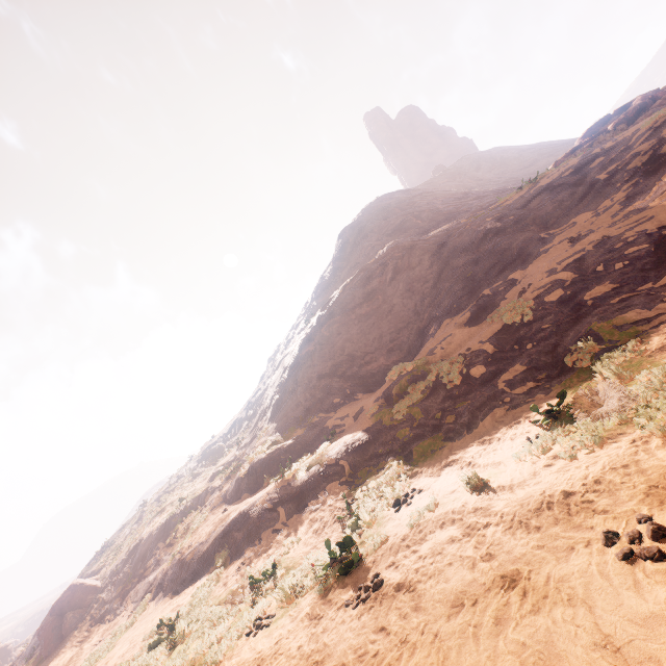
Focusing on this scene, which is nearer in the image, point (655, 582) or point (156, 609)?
point (655, 582)

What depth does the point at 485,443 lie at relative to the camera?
7.92 metres

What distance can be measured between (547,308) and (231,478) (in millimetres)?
19116

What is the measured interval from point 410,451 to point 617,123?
25.7 m

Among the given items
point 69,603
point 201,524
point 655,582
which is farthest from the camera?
point 69,603

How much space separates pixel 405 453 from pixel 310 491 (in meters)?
3.99

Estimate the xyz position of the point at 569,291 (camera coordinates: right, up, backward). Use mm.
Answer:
(6671, 1158, -9383)

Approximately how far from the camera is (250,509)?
13391 mm

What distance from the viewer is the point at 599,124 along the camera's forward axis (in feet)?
89.7

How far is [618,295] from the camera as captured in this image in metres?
8.14

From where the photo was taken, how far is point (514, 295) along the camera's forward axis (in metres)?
12.3

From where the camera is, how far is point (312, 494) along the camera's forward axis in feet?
37.8

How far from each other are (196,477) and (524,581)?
33.8 meters

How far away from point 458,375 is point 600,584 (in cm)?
755

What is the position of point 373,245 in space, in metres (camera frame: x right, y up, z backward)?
(4.02, 8.81, -33.38)

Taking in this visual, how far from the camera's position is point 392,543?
650 centimetres

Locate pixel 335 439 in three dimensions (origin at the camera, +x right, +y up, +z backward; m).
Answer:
(0.11, -4.41, -13.77)

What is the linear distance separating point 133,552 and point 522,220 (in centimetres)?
3113

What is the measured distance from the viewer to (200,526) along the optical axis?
17.5 meters

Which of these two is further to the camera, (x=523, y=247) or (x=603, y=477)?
(x=523, y=247)

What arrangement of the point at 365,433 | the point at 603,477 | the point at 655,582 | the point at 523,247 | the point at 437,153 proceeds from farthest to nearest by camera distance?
the point at 437,153, the point at 523,247, the point at 365,433, the point at 603,477, the point at 655,582

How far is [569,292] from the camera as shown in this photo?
9.35 meters

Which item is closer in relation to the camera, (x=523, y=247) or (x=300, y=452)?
(x=523, y=247)
